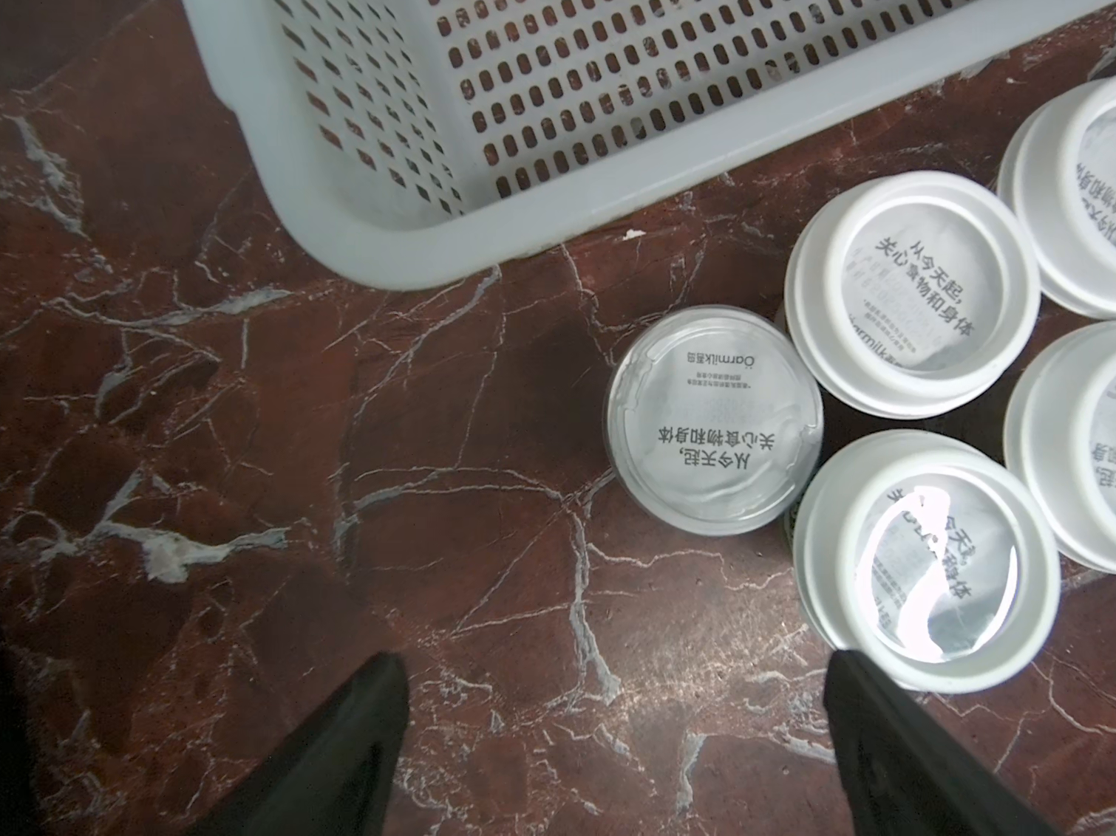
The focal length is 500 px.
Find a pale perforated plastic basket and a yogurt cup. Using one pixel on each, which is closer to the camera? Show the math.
Pale perforated plastic basket: at (470, 108), depth ~ 23.1 cm
Yogurt cup: at (712, 397), depth ~ 16.8 cm
Depths: 16.8 < 23.1
Answer: yogurt cup
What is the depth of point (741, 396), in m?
0.17
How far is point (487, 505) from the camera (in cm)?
22.2
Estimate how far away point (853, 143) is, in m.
0.23
